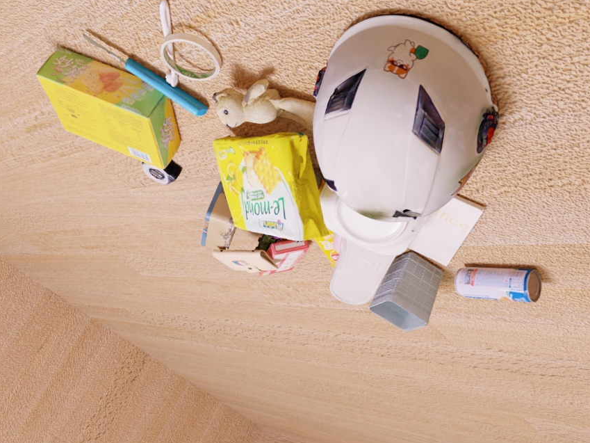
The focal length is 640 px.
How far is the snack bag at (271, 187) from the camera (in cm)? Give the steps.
Edges: (269, 134), (293, 240)
True size ≈ 16.7 cm
Size in the image = √((293 - 269)² + (240 - 134)²) = 109 px
Distance = focal length · true size / size in the image = 640 · 16.7 / 109 = 98.1 cm
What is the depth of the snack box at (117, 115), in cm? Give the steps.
Edges: (37, 76), (180, 136)
True size ≈ 26.5 cm
Size in the image = √((180 - 37)² + (136 - 76)²) = 155 px
Distance = focal length · true size / size in the image = 640 · 26.5 / 155 = 109.4 cm
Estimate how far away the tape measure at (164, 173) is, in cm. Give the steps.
Edges: (143, 170), (182, 168)
True size ≈ 7.6 cm
Size in the image = √((182 - 143)² + (170 - 168)²) = 39 px
Distance = focal length · true size / size in the image = 640 · 7.6 / 39 = 124.7 cm
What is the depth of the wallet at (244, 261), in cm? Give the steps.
Edges: (216, 259), (272, 260)
True size ≈ 11.2 cm
Size in the image = √((272 - 216)² + (260 - 259)²) = 56 px
Distance = focal length · true size / size in the image = 640 · 11.2 / 56 = 128.0 cm
